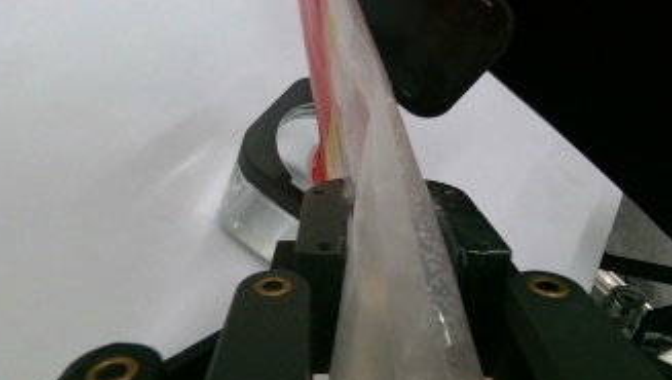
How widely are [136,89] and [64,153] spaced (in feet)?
0.207

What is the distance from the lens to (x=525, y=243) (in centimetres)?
36.2

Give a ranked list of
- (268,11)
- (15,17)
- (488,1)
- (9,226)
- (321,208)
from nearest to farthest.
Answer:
(321,208)
(488,1)
(9,226)
(15,17)
(268,11)

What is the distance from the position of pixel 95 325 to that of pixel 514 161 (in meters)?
0.346

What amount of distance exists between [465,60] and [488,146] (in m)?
0.198

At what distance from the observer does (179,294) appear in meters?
0.246

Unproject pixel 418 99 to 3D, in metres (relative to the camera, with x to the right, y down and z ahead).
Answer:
(0.043, -0.048, 0.238)

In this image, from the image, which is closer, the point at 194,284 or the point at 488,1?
the point at 488,1

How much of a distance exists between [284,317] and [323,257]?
1.6 cm

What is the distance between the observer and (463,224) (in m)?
0.087

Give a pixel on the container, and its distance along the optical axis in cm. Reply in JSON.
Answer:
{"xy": [262, 185], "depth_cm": 21.0}

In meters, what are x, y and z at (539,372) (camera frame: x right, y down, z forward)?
(0.029, 0.026, 0.061)

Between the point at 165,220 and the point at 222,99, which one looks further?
the point at 222,99

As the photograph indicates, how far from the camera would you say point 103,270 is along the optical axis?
9.31 inches

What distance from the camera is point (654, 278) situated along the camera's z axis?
123.5cm

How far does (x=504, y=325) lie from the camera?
77 millimetres

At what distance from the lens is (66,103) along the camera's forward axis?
271 mm

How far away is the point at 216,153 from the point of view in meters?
0.294
